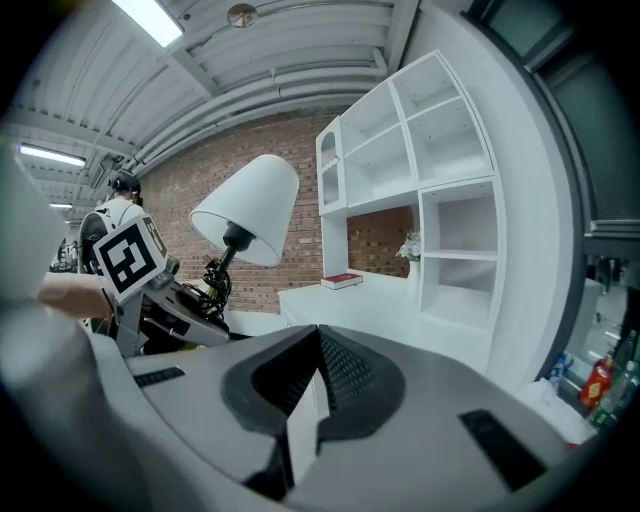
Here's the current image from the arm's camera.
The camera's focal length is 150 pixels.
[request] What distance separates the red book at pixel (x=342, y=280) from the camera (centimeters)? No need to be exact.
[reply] 99 centimeters
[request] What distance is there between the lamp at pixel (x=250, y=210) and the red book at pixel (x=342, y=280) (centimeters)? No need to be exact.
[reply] 88 centimeters
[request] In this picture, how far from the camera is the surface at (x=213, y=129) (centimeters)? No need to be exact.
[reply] 131 centimeters
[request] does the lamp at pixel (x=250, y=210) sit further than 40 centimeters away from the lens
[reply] nope
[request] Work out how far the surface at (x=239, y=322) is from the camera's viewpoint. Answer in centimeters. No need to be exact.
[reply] 148 centimeters
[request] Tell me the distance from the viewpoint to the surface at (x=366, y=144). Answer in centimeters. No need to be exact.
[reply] 67 centimeters
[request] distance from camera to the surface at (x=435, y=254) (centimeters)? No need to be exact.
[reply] 48 centimeters
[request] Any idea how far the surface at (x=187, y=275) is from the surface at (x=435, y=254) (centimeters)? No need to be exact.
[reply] 238 centimeters
